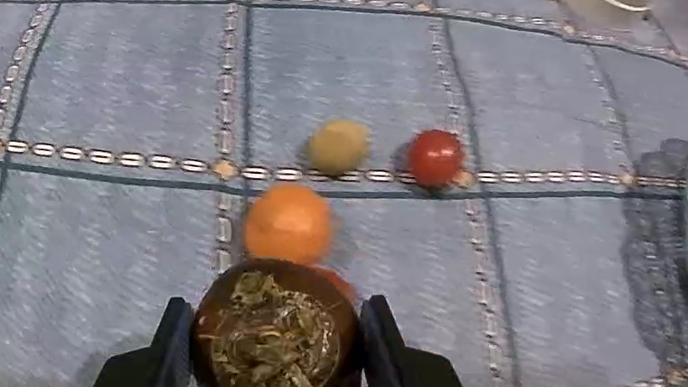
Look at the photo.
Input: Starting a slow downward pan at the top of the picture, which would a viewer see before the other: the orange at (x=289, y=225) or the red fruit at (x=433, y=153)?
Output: the red fruit
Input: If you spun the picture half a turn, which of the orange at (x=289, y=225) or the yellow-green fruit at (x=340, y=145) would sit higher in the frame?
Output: the orange
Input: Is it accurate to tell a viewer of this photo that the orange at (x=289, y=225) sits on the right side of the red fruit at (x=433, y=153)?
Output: no
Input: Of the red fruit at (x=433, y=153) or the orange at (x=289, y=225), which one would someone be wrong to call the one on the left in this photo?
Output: the red fruit
